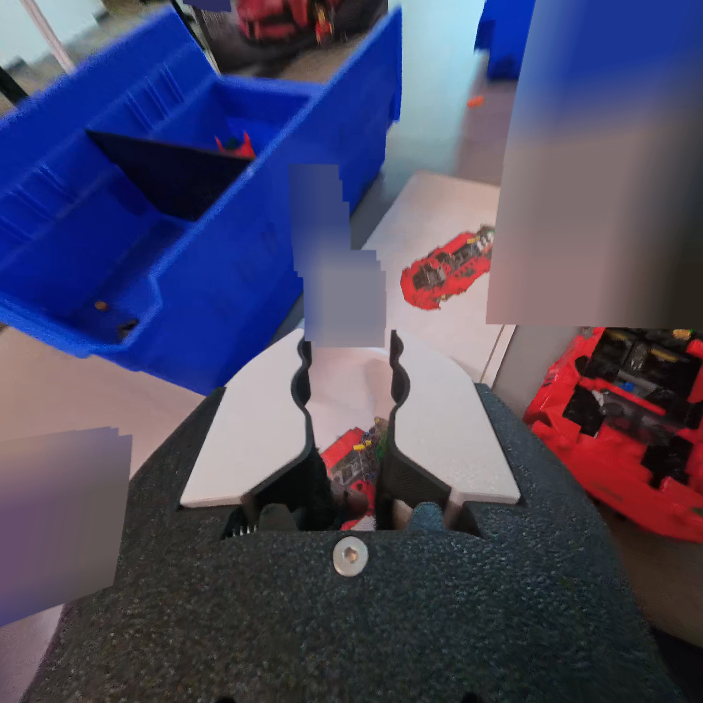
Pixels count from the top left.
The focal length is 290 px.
Tell me: the point at column 591, row 661 or the partly built red lego car @ column 624, row 430, which is nearer the camera?
Options: the point at column 591, row 661 | the partly built red lego car @ column 624, row 430
the point at column 591, row 661
What depth would a depth sensor at the camera report for the point at column 443, row 273?
Options: 108 millimetres | 433 millimetres | 217 millimetres | 865 millimetres
217 millimetres
Which is nearer in depth, the point at column 22, row 284 or the point at column 493, row 422?
Options: the point at column 22, row 284 | the point at column 493, row 422
the point at column 493, row 422
I need to know: is the point at column 473, row 103 nearer the camera than the point at column 117, row 95 is?
Options: Yes | No
No
Compute the depth of the point at column 253, row 260 in camera coordinates.
Options: 99 millimetres | 157 millimetres
157 millimetres
How far apart, point to point, are the partly built red lego car @ column 624, row 430 and the point at column 117, row 95?
Options: 286 millimetres | 580 millimetres | 407 millimetres
407 millimetres
How far off is the point at column 253, row 260 from the point at column 493, row 422?
Options: 300 millimetres | 137 millimetres
137 millimetres
